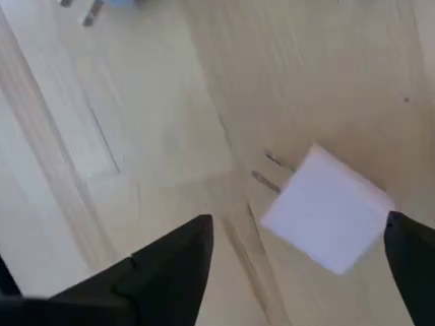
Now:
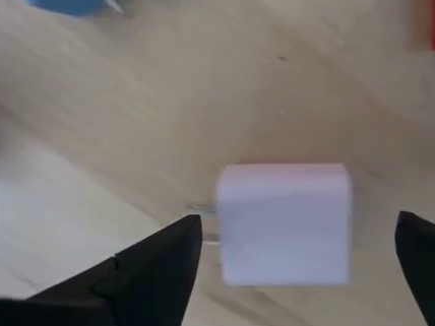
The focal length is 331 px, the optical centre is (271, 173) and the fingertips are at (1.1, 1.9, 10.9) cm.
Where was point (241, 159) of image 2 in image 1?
[327, 146]
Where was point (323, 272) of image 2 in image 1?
[334, 259]
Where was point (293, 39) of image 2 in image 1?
[424, 94]
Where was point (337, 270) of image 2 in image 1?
[344, 263]
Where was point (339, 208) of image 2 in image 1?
[371, 224]
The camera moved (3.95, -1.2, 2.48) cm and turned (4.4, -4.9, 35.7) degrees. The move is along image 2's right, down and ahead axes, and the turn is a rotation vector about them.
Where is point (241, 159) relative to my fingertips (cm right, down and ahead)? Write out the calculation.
Same point in image 1: (327, 146)
Lens distortion: small
Without the rotation = (327, 146) rotated by (-4.4, 4.9, -35.7) degrees = (335, 133)
Shift in x = 335 - 241 = 94 px
Pixels from centre = 335 - 271 = 64 px
Depth = (focal length × move right - pixels from centre × move ahead) / shift = (331 × 3.95 - 64 × 2.48) / 94 = (1307.45 - 158.72) / 94 = 1148.73 / 94 = 12.2 cm
Right of the camera = (x - centre x) × depth / focal length = (241 - 271) × 12.2 / 331 = -1.1 cm
Down from the camera = (y - centre y) × depth / focal length = (159 - 173) × 12.2 / 331 = -0.5 cm
From the fingertips = (right, down, depth) - fingertips = (-1.1, -0.5, 12.2) - (1.1, 1.9, 10.9) = (-2.2, -2.4, 1.3) cm
Between the fingers? no
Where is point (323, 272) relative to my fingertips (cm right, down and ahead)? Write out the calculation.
Same point in image 1: (334, 259)
Lens distortion: small
Without the rotation = (334, 259) rotated by (-4.4, 4.9, -35.7) degrees = (412, 223)
Shift in x = 412 - 323 = 89 px
Pixels from centre = 412 - 271 = 141 px
Depth = (focal length × move right - pixels from centre × move ahead) / shift = (331 × 3.95 - 141 × 2.48) / 89 = (1307.45 - 349.68) / 89 = 957.77 / 89 = 10.8 cm
Right of the camera = (x - centre x) × depth / focal length = (323 - 271) × 10.8 / 331 = 1.7 cm
Down from the camera = (y - centre y) × depth / focal length = (272 - 173) × 10.8 / 331 = 3.2 cm
From the fingertips = (right, down, depth) - fingertips = (1.7, 3.2, 10.8) - (1.1, 1.9, 10.9) = (0.6, 1.3, -0.1) cm
Between the fingers? maybe
